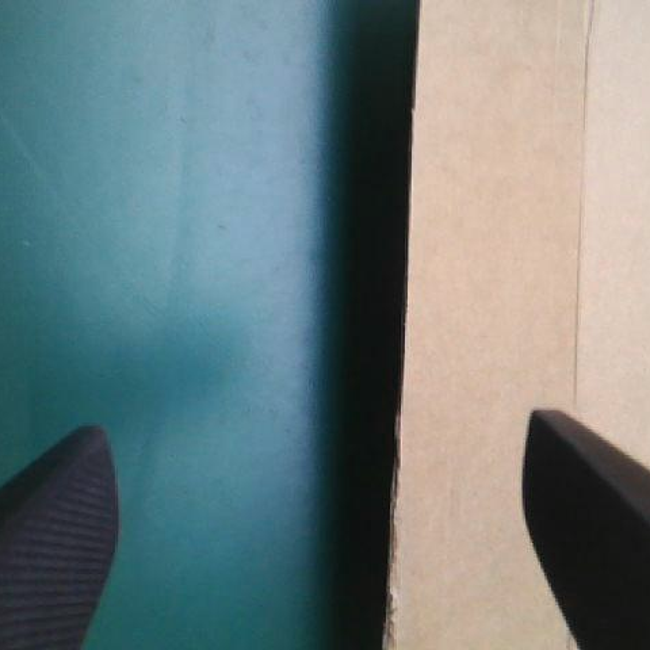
- What is the distance that the fingertips are from the teal-green cover at pixel (x=88, y=244)?
A: 0.112 m
B: 0.542 m
C: 0.051 m
D: 0.247 m
- A
